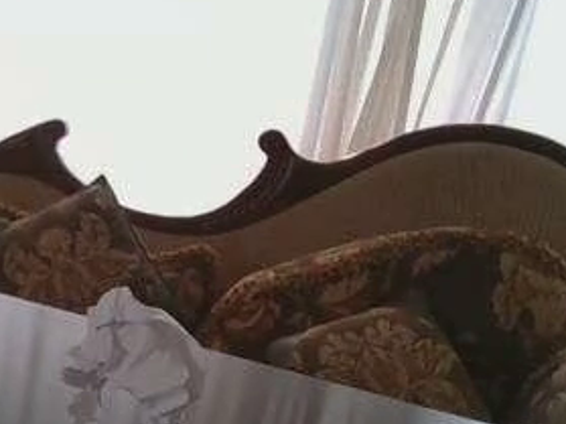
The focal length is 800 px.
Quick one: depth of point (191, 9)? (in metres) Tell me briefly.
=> The camera is separated from point (191, 9) by 2.49m.
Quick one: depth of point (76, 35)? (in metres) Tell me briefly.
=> The camera is separated from point (76, 35) by 2.52m.
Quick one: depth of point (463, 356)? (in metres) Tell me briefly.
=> The camera is separated from point (463, 356) by 1.57m.
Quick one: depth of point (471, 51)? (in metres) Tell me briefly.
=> The camera is separated from point (471, 51) by 2.46m.
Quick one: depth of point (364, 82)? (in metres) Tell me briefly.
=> The camera is separated from point (364, 82) by 2.49m.
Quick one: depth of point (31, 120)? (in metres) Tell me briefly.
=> The camera is separated from point (31, 120) by 2.56m.
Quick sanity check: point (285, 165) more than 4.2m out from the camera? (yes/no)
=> No
